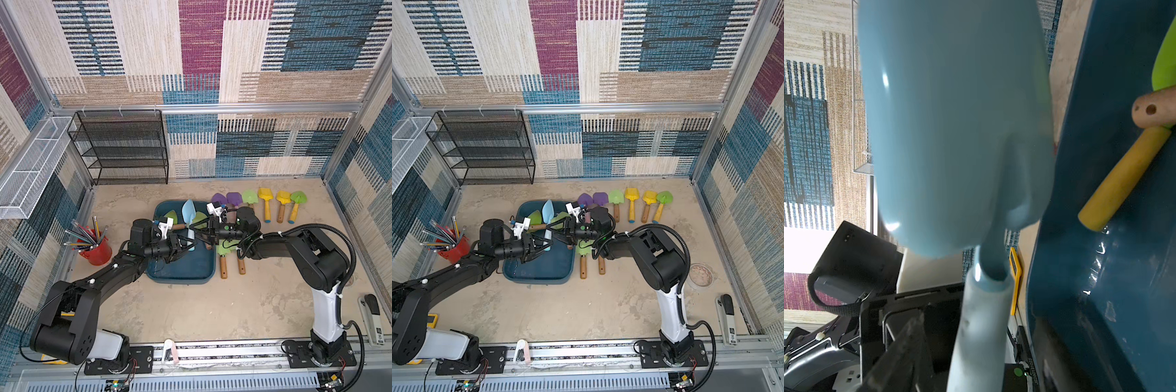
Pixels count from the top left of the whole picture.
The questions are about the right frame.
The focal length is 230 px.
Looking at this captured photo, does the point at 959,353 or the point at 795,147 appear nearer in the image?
the point at 959,353

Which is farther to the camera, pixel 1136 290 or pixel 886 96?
pixel 1136 290

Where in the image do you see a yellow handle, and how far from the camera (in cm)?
(1123, 178), 20.8 cm

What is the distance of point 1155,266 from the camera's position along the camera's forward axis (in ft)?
0.64

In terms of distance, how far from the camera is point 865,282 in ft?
0.68

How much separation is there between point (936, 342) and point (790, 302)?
832 millimetres

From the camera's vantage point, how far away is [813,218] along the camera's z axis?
2.085 ft

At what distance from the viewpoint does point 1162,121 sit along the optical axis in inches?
6.26

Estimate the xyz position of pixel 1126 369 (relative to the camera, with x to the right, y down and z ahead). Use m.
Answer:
(0.132, 0.147, 0.213)

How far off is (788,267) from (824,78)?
51.3 centimetres

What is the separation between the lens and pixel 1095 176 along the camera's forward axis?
0.787 feet

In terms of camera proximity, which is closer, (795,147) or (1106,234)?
(1106,234)

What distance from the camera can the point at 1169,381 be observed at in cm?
17.4

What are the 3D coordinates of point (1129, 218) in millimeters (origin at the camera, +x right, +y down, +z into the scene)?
(144, 20, 226)

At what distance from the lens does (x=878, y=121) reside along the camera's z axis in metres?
0.06

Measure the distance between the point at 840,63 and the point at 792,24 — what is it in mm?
115

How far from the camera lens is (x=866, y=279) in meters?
0.21

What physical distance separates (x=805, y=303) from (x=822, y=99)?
0.58 metres
